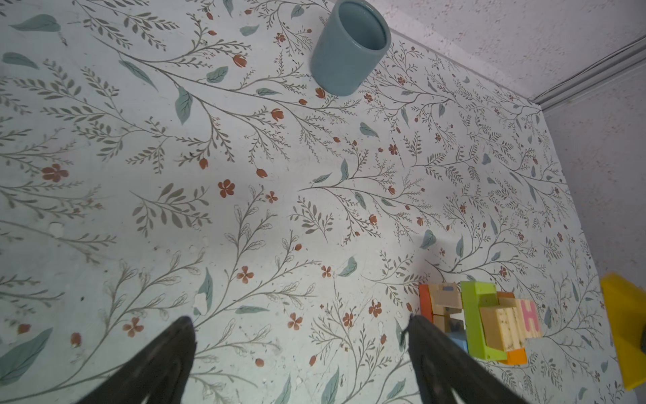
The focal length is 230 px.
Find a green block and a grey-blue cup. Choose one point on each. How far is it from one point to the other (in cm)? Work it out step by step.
Green block: at (478, 295), depth: about 20.8 cm
Grey-blue cup: at (353, 45), depth: about 24.1 cm
Difference across the image: about 26.0 cm
Depth difference = 24.1 - 20.8 = 3.3 cm
Straight-line distance = sqrt(difference across the image^2 + depth difference^2) = sqrt(26.0^2 + 3.3^2) = 26.2 cm
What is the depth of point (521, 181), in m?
0.434
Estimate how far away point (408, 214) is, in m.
0.304
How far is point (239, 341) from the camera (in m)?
0.193
